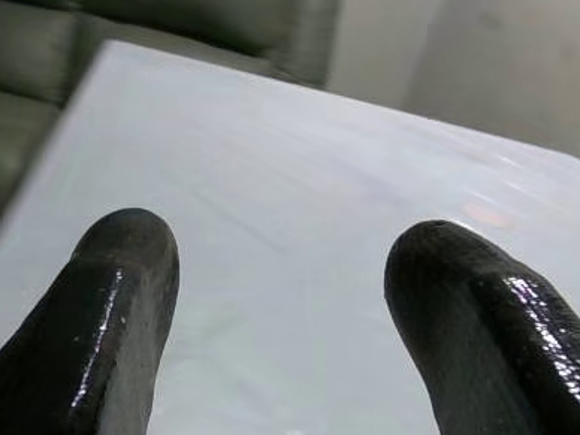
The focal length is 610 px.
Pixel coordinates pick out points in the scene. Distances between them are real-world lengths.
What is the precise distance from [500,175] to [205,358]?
0.59 metres

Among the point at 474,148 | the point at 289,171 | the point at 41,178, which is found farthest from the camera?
the point at 474,148

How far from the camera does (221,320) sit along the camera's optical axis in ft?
0.96

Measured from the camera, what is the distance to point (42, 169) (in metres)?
0.38

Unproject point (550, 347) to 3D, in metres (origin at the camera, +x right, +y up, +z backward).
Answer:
(0.028, -0.014, -0.069)

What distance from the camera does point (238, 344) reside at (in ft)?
0.92

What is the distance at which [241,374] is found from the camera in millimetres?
261

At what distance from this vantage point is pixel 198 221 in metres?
0.38

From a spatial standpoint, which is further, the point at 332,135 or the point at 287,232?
the point at 332,135

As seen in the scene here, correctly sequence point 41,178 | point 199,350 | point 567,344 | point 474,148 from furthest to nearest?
point 474,148, point 41,178, point 199,350, point 567,344

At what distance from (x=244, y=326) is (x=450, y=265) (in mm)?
215

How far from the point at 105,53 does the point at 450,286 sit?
688 millimetres

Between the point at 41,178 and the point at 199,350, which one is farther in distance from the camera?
the point at 41,178

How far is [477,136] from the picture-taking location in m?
0.91

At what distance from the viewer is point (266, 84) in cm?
81.4

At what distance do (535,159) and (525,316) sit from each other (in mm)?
879

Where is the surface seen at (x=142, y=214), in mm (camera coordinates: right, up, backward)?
(-24, 0, -100)

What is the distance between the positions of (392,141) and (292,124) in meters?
0.14

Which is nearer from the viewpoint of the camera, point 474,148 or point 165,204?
point 165,204

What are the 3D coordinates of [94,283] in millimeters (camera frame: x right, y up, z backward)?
(-24, -8, -73)

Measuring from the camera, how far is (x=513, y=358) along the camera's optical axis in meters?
0.07

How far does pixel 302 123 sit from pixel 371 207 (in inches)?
9.54

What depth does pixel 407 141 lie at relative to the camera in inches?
30.82
